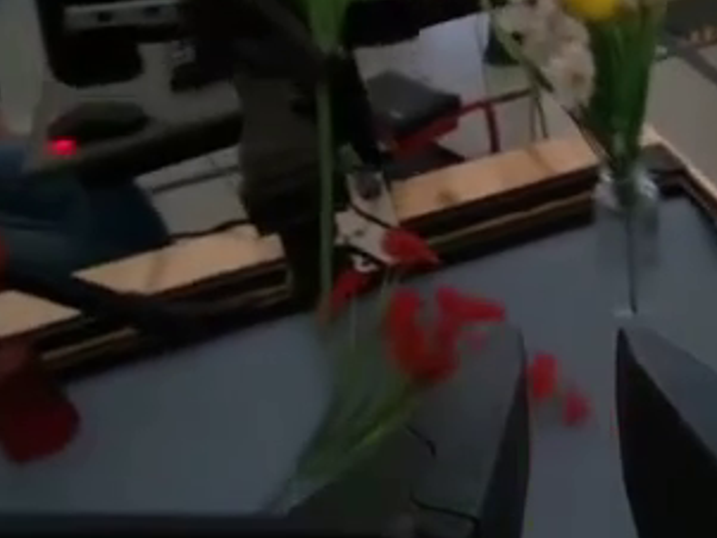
From where the picture was taken, the point at x=711, y=253 is about 658 mm away.
Between the point at x=129, y=170 and the point at x=661, y=217, the one that comes first in depth is the point at x=661, y=217.
Straight-line distance, the point at x=129, y=170 to the point at x=661, y=217: 657 mm.
Of the point at x=270, y=346 and the point at x=479, y=67, the one farther from the camera is the point at x=479, y=67.
In this image, the depth of the point at x=715, y=448 is roughly 67 mm.
By my estimate, the point at x=139, y=234 is 987 mm from the camera.
